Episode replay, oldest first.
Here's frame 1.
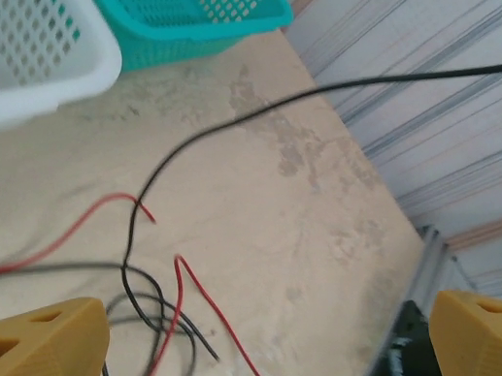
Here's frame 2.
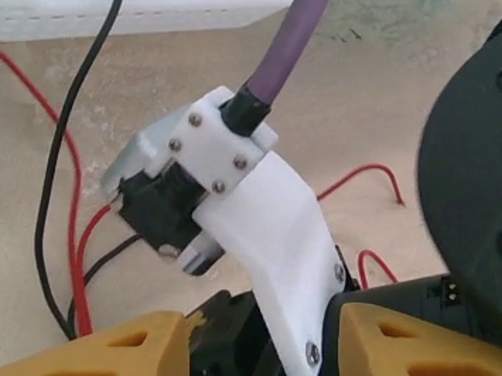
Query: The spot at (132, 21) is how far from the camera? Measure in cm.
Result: 29.4 cm.
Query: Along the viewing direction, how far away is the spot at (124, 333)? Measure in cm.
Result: 8.4 cm.
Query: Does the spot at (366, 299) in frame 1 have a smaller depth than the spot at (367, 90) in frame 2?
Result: No.
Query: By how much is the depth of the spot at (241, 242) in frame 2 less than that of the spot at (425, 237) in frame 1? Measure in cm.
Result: 52.0 cm.
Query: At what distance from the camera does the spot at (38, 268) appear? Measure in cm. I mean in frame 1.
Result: 27.2 cm.
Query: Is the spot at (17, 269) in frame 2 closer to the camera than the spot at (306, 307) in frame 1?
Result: Yes.
